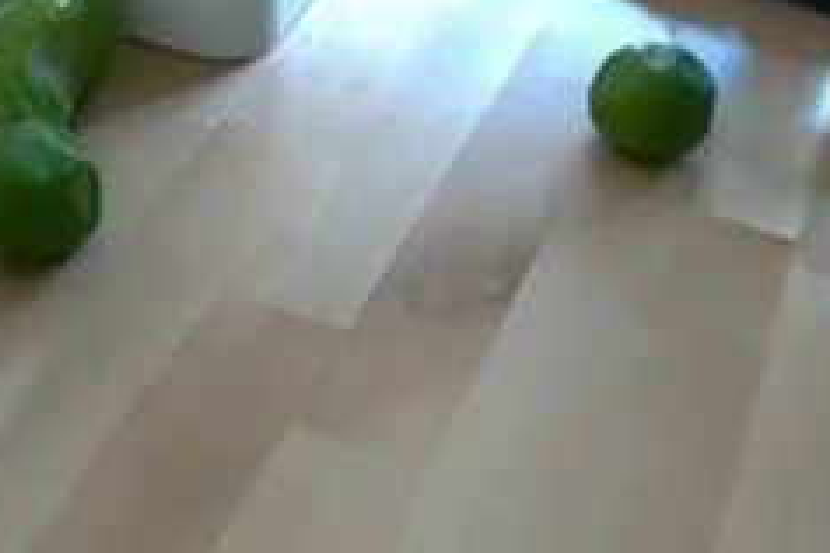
Is the green fruit seen at [656, 92] more than 9 centimetres wide from edge to edge? Yes or no? no
Which way should someone move the green fruit seen at [656, 92] so it appears centred left-to-right in the photo, with the camera unchanged? left
